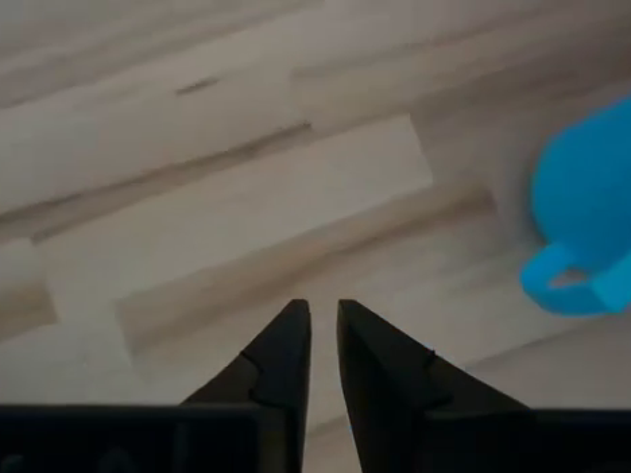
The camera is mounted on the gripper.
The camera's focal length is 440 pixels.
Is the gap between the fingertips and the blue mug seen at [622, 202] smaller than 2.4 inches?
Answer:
No.
